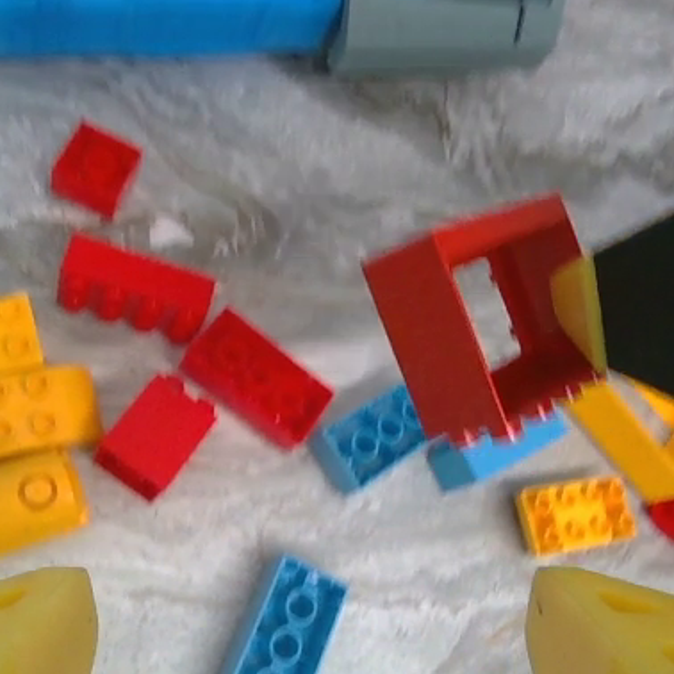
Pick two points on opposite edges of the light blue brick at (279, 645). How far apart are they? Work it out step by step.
True size ≈ 3.4 cm
Endpoints: (240, 628), (320, 664)
Apparent size = √((320 - 240)² + (664 - 628)²) = 88 px
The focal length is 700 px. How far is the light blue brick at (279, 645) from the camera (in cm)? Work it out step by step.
Distance = focal length · true size / apparent size = 700 · 3.4 / 88 = 27.0 cm
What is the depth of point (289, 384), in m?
0.31
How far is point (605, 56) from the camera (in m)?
0.53
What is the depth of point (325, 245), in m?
0.37
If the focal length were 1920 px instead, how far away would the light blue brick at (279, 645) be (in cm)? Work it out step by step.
Distance = focal length · true size / apparent size = 1920 · 3.4 / 88 = 74.2 cm
